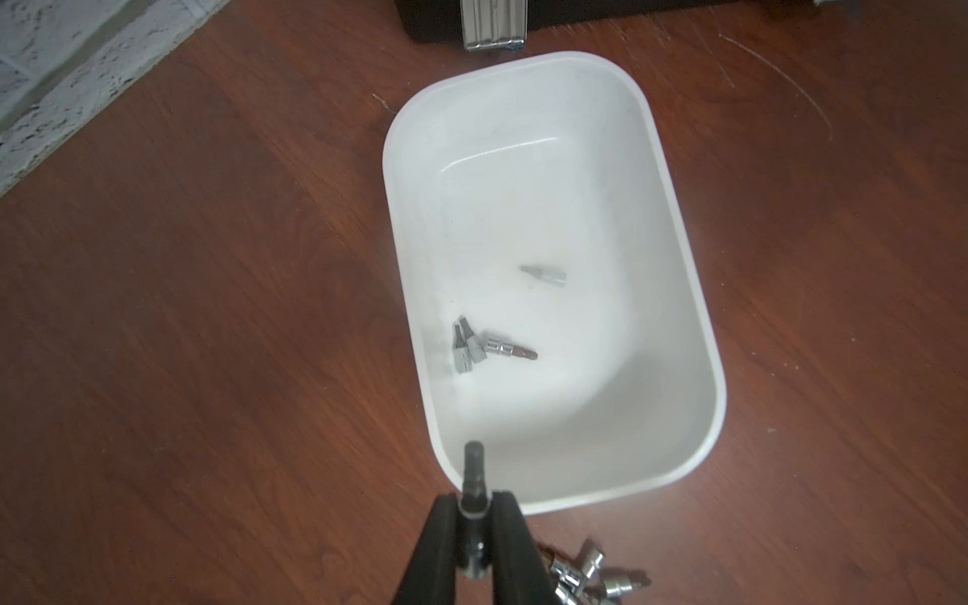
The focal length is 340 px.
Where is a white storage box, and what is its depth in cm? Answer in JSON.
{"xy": [523, 183], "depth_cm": 27.2}
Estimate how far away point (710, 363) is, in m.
0.190
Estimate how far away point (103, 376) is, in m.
0.288
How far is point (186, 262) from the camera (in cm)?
29.5
